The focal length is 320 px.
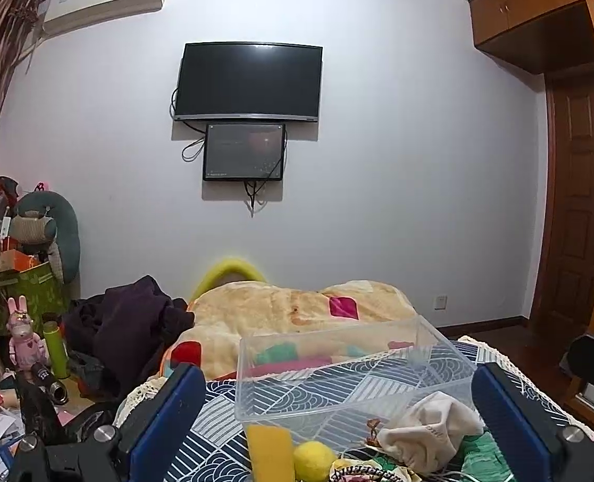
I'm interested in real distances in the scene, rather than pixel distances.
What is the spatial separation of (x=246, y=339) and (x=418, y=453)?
256mm

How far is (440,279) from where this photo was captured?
1.905 m

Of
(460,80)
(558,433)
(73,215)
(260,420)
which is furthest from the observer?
(460,80)

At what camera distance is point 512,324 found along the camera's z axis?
2.065 m

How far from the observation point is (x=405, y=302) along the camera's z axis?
3.261 feet

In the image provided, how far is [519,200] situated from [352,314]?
184.9cm

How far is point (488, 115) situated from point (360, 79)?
94.6cm

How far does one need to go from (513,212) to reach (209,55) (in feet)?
7.263

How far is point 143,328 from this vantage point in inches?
27.32

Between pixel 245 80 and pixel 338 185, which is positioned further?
pixel 338 185

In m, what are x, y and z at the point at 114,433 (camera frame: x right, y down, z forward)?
(-0.052, 0.049, 0.065)

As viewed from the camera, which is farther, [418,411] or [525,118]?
[525,118]

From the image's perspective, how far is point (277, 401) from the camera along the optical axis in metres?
0.375

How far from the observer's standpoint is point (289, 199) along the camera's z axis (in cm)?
168.7

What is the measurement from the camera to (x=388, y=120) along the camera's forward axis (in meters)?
1.703

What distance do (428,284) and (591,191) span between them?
134.1 cm

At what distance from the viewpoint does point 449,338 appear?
1949 millimetres

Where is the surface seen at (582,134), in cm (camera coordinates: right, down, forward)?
(189.9, -82.2, 146.1)

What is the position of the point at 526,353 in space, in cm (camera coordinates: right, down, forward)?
(150.1, 72.1, 161.6)

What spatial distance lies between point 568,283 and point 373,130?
168.9cm

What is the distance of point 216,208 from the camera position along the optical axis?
1633 millimetres

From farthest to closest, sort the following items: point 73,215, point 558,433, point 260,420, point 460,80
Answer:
point 460,80
point 73,215
point 260,420
point 558,433
